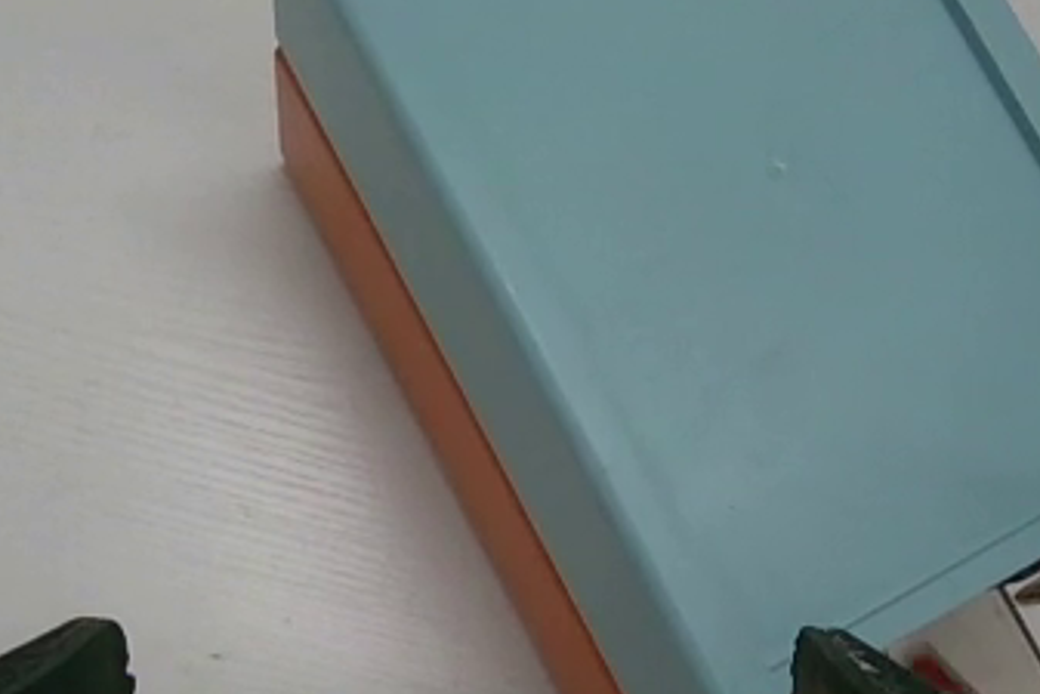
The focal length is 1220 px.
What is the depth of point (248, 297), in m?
0.42
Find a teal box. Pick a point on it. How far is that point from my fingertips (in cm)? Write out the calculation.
Where the fingertips would meet: at (451, 654), depth ≈ 14.9 cm
Teal box: at (810, 322), depth ≈ 29.0 cm
Forward = object depth − fingertip depth = 29.0 − 14.9 = 14.1 cm
Right of the fingertips ≈ 8.1 cm
Down from the fingertips ≈ -6.3 cm
Total distance = √(forward² + right² + down²) = √(14.1² + 8.1² + (-6.3)²) = 17.4 cm
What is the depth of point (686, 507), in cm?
27.7
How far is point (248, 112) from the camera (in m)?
0.43
